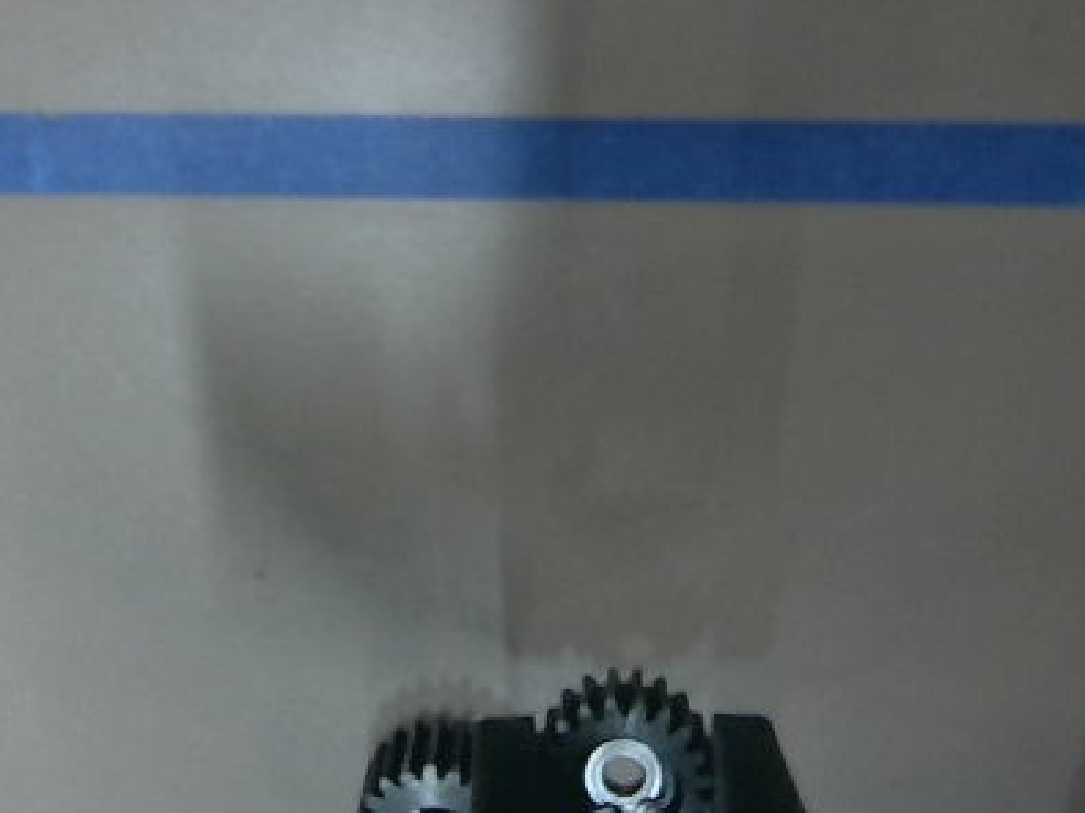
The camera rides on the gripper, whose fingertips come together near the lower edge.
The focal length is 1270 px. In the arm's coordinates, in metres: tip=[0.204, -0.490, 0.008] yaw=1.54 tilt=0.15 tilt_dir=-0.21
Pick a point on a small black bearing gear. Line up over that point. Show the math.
Small black bearing gear: pixel (619, 767)
Where the gripper would land: (622, 796)
Error right in the image ≈ 0.000 m
Error up in the image ≈ 0.008 m
Image right, in the arm's axes = (cos(yaw), sin(yaw)) = (cos(1.54), sin(1.54)) = (0.031, 1.000)
Image up, in the arm's axes = (-sin(yaw), cos(yaw)) = (-1.000, 0.031)
Move = error right × image right + error up × image up = 0.000 × (0.031, 1.000) + 0.008 × (-1.000, 0.031) = (-0.008, 0.000) m
Target = tip + move = (0.204, -0.490) + (-0.008, 0.000) = (0.196, -0.490) m
Distance to move = √((-0.008)² + 0.000²) = 0.008 m
Lined up to begin with (within 0.02 m)? 0.008 < 0.02, so yes
